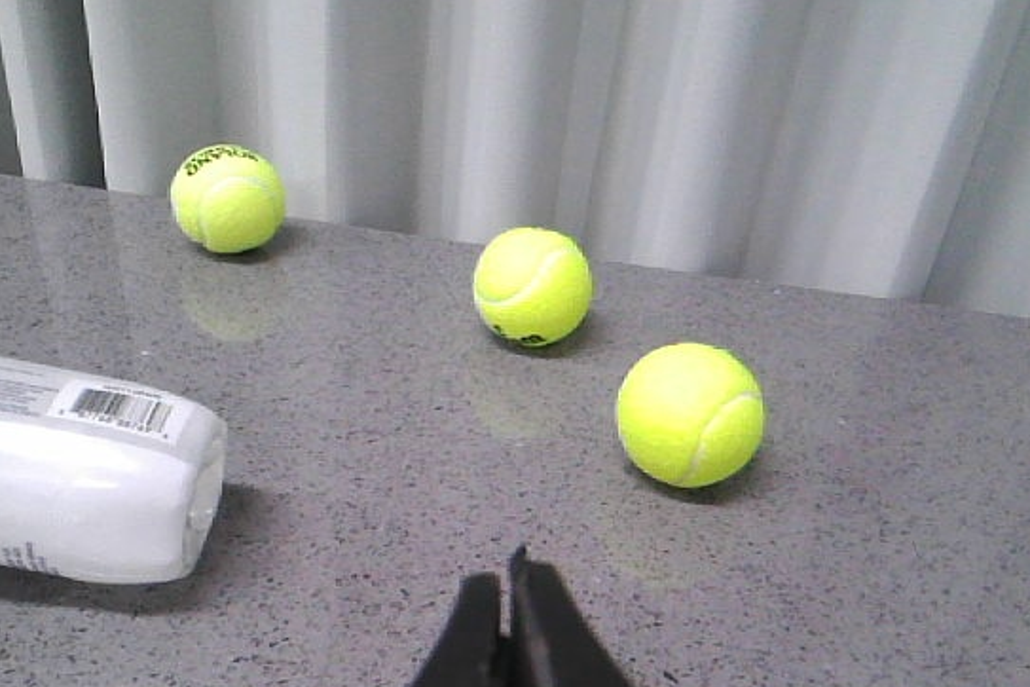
The Wilson tennis ball at (532, 285) measures 6.6 cm across.
